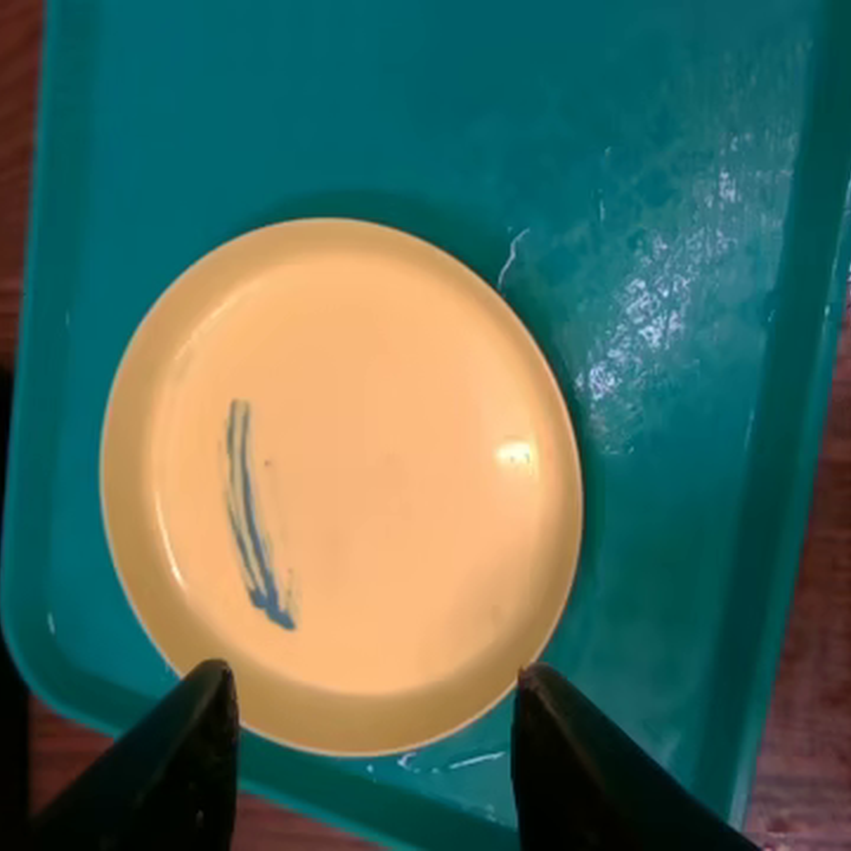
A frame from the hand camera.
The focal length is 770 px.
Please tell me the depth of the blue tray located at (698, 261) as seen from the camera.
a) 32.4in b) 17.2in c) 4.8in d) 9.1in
d)

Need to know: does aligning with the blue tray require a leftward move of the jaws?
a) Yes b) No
b)

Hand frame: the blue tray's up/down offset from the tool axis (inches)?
up 0.8in

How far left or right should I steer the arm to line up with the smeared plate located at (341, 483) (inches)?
left 0.5in

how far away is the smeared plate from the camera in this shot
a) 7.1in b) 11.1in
b)

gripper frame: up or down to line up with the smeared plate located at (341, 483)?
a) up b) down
b)

